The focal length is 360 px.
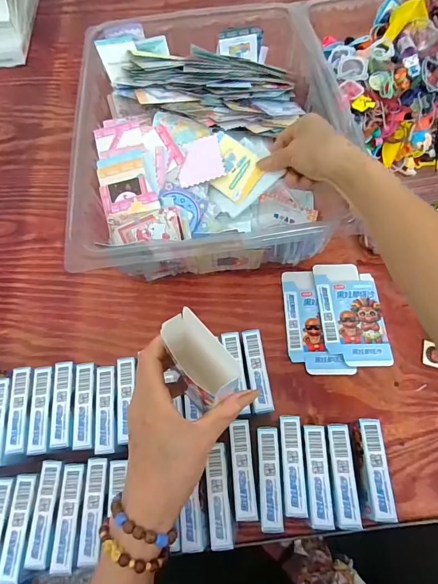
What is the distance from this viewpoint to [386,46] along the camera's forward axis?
54.8 cm

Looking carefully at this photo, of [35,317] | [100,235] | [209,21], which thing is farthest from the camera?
[209,21]

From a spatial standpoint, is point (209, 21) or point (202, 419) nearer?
point (202, 419)

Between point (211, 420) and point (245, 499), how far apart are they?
4.87 inches

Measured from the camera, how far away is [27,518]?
35.2cm

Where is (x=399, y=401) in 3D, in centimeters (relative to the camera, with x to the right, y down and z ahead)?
(22.2, 13.5, 43.5)

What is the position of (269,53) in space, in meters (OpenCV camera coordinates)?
(0.088, -0.412, 0.617)

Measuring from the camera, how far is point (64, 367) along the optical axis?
1.355 feet

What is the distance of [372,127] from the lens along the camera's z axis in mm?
544

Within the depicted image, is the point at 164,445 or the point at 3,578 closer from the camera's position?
the point at 164,445

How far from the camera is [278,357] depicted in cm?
46.8

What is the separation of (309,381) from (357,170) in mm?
256

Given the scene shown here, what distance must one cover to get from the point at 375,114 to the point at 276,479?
1.710 ft

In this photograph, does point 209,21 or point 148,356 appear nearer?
point 148,356

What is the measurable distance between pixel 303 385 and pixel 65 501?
29.0 centimetres

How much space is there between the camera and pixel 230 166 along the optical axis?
454 mm

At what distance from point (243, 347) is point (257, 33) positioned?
52.7 centimetres

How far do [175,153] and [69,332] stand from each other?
286 mm

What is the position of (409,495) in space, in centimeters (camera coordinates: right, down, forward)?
(21.3, 22.7, 39.4)

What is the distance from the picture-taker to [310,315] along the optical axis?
0.48m

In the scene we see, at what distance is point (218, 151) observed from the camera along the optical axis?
0.46 meters

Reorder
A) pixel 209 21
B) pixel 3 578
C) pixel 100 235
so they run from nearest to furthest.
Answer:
1. pixel 3 578
2. pixel 100 235
3. pixel 209 21

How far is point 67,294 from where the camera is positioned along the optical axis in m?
0.52
